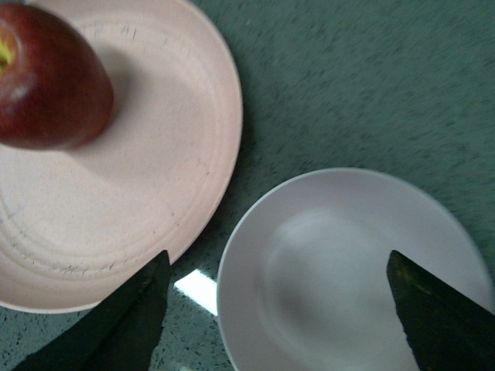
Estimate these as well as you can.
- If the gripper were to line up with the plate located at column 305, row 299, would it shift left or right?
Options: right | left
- right
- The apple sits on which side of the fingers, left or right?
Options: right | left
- left
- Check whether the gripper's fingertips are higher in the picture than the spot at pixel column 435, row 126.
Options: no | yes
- no
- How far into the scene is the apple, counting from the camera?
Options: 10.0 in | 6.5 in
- 6.5 in
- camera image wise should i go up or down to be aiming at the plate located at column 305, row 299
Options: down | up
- down
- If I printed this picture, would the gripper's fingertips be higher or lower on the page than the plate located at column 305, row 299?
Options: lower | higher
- higher
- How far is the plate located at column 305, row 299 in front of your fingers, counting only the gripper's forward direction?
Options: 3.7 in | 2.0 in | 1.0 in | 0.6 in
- 2.0 in
